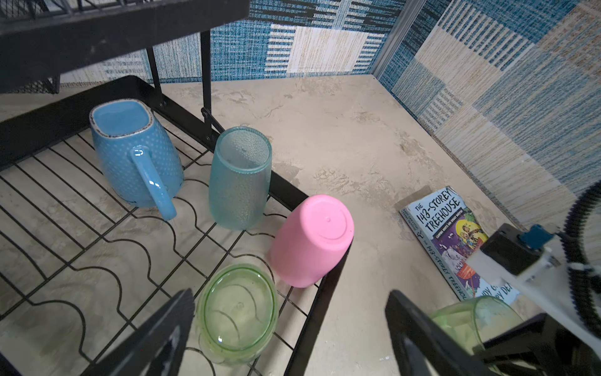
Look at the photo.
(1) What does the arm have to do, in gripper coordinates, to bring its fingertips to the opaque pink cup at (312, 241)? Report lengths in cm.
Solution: Right 2.1 centimetres, down 4.7 centimetres, forward 9.0 centimetres.
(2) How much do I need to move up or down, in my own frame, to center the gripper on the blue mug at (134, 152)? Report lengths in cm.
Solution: Up 2.0 centimetres.
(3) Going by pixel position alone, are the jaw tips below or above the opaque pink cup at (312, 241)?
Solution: Below.
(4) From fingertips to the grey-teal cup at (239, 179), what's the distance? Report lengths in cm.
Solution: 13.5 centimetres.
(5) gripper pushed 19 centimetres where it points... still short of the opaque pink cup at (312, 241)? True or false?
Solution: False.
